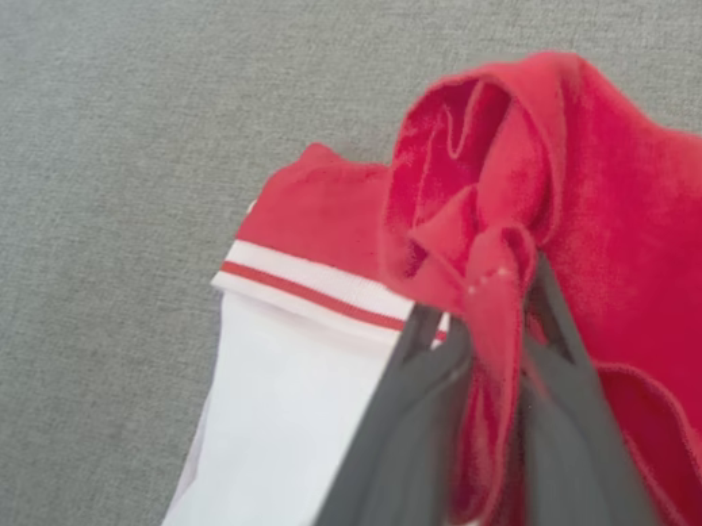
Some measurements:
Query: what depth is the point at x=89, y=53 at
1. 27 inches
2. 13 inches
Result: 2. 13 inches
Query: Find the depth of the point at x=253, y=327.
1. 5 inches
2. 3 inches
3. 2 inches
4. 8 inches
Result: 4. 8 inches
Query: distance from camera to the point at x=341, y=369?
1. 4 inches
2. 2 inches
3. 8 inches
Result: 3. 8 inches
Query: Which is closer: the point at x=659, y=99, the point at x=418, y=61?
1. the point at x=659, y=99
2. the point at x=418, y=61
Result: 1. the point at x=659, y=99
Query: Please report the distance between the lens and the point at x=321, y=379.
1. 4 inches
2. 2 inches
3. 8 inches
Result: 3. 8 inches
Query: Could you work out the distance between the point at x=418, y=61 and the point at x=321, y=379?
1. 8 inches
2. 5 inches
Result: 2. 5 inches
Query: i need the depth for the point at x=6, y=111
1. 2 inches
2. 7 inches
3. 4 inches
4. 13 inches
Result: 4. 13 inches
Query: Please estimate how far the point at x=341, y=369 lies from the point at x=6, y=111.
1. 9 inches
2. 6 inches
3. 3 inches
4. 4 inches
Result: 1. 9 inches
